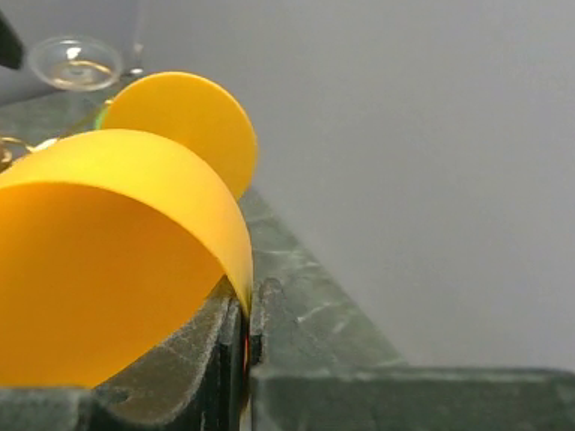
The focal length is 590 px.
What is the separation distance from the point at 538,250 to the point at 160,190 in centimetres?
55.2

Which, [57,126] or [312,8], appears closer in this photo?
[312,8]

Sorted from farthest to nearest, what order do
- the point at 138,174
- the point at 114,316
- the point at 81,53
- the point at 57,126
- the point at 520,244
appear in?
the point at 57,126, the point at 520,244, the point at 81,53, the point at 114,316, the point at 138,174

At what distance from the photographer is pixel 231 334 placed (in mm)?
103

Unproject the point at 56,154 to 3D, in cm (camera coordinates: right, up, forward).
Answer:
(-5.5, 1.4, 13.7)

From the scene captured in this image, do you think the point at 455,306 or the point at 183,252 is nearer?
the point at 183,252

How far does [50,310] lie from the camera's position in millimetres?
161

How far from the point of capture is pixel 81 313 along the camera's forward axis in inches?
6.58

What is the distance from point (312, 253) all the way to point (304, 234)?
3.0 centimetres

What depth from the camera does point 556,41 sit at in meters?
0.516

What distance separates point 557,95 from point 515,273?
196 millimetres

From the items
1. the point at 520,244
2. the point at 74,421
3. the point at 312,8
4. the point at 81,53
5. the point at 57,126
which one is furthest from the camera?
the point at 57,126

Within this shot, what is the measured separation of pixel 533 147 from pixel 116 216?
0.493 m

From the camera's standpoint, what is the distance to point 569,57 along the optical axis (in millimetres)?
514

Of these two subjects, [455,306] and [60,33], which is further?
[60,33]

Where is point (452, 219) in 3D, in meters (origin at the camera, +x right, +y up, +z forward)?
(0.185, -0.004, 0.664)

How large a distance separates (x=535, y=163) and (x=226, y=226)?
0.501 meters

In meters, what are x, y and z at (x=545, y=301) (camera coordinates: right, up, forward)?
(0.268, -0.090, 0.615)

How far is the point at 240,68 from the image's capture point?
0.829m

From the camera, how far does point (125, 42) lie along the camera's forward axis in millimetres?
969

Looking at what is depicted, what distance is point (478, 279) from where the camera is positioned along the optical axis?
0.667m

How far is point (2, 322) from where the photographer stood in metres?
0.151

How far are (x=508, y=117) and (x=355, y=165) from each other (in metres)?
0.213
